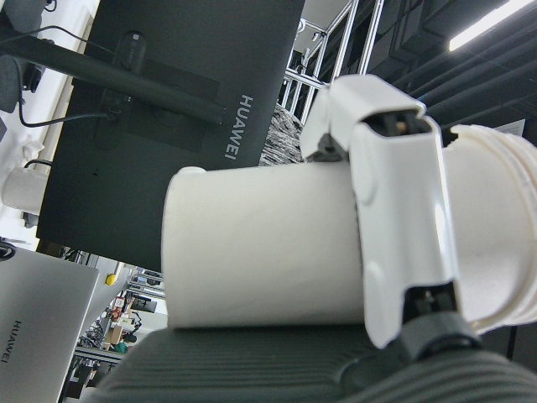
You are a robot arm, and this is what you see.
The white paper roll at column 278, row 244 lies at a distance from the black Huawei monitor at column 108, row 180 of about 58cm.
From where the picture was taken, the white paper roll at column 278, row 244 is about 11cm away.
